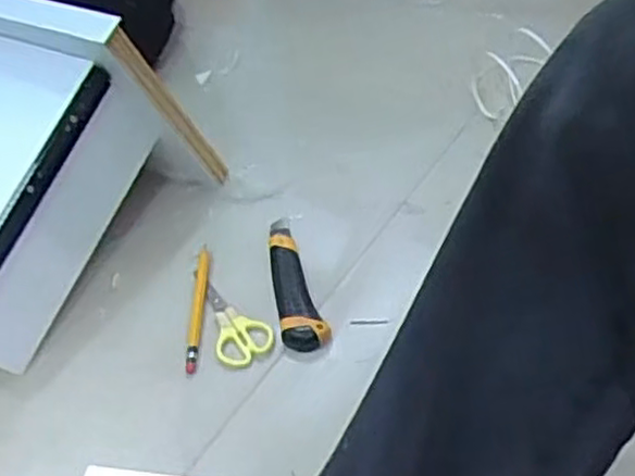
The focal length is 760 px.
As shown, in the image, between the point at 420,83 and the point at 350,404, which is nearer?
the point at 350,404

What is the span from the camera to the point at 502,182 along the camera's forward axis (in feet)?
1.13

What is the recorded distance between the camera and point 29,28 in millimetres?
661

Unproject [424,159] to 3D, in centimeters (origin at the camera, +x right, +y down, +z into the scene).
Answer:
(20.5, -15.1, 144.7)

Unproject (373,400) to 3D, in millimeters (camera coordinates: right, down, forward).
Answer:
(27, 79, 364)

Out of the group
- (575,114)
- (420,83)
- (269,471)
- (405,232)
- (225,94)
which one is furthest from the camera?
(420,83)

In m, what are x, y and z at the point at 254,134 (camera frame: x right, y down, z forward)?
(-0.099, -0.164, 1.206)

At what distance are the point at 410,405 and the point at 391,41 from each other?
2.919 ft

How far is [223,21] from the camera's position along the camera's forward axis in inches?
44.33

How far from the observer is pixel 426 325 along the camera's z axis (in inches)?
13.96

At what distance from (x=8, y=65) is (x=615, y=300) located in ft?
1.89

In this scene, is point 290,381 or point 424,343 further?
point 290,381

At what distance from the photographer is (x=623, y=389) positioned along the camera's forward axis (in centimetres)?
34.1

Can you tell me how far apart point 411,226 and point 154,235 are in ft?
0.85

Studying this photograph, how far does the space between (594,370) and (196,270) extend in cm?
47.6

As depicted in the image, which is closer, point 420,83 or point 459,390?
point 459,390

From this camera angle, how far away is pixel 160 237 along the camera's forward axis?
77.1 centimetres

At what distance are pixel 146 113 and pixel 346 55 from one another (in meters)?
0.55

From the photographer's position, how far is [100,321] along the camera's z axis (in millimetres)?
723

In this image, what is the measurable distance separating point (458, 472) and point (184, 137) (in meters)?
0.50

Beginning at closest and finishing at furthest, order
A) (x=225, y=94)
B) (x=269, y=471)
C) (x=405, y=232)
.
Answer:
(x=269, y=471) → (x=405, y=232) → (x=225, y=94)

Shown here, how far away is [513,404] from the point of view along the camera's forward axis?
340mm

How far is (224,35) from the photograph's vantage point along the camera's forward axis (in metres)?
1.11
